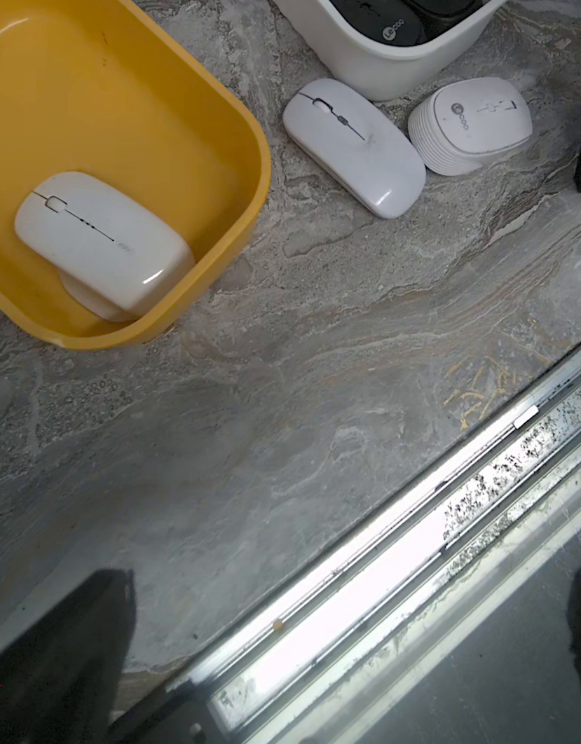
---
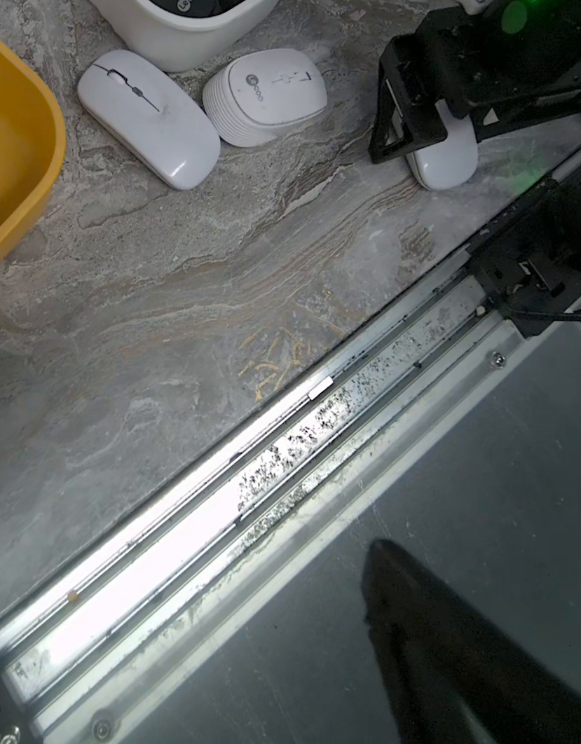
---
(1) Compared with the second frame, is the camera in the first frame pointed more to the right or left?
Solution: Left.
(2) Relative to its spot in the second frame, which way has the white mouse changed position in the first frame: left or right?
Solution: Right.
